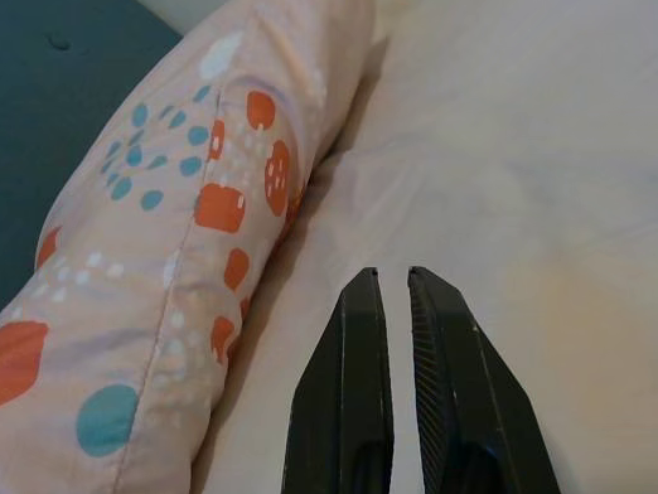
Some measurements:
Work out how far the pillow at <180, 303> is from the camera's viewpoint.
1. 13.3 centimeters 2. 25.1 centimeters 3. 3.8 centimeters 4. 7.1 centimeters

2

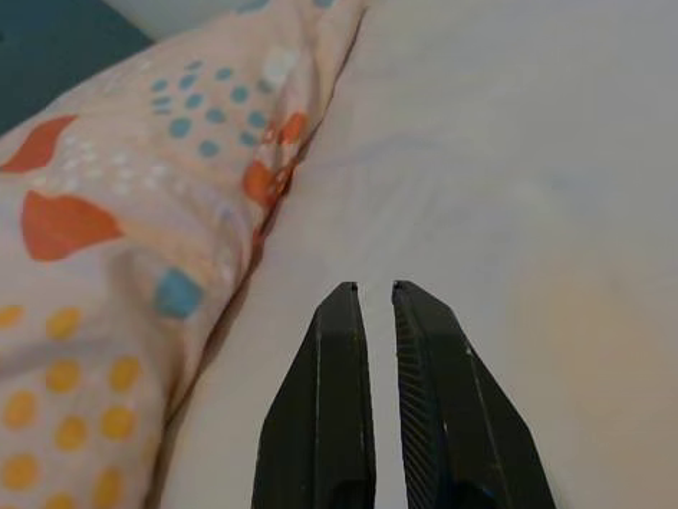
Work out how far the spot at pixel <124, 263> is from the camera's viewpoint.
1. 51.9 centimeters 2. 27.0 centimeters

2

